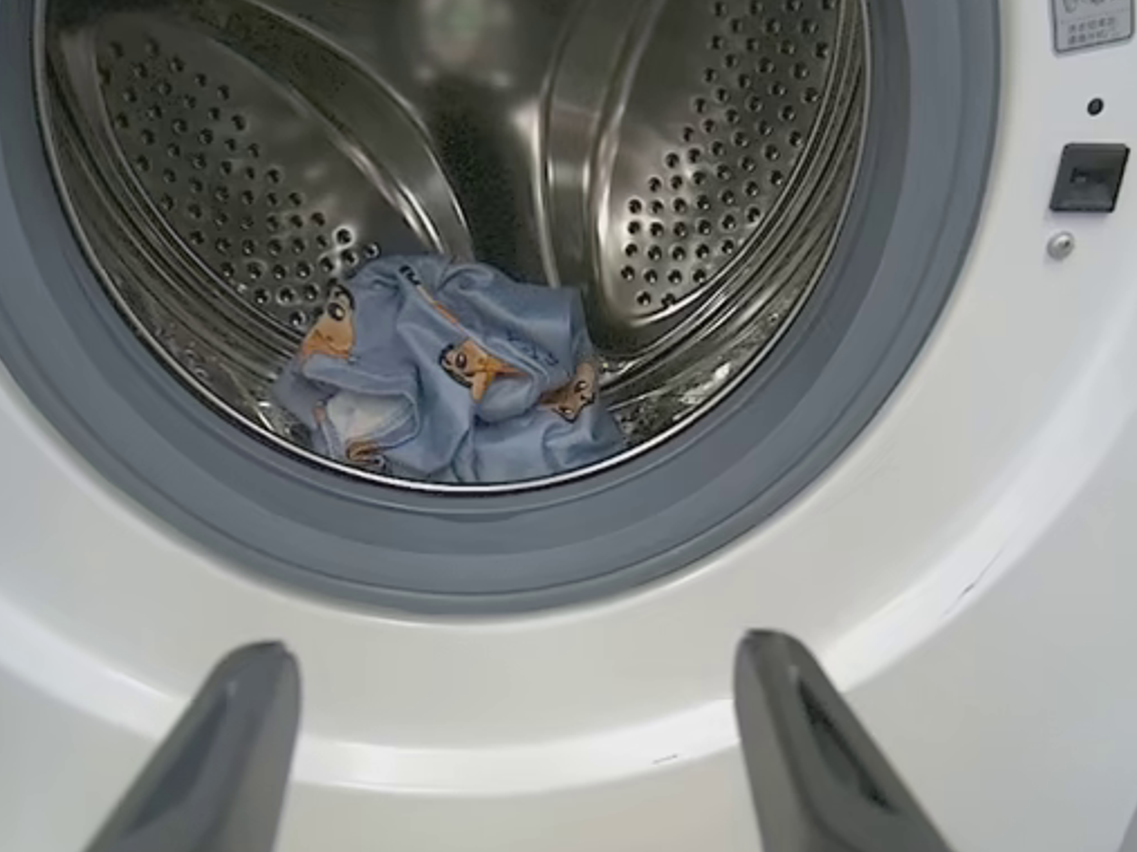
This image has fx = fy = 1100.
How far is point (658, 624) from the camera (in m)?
0.435
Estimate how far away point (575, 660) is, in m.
0.439
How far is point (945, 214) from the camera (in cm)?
35.7
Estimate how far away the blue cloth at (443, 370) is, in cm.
51.9
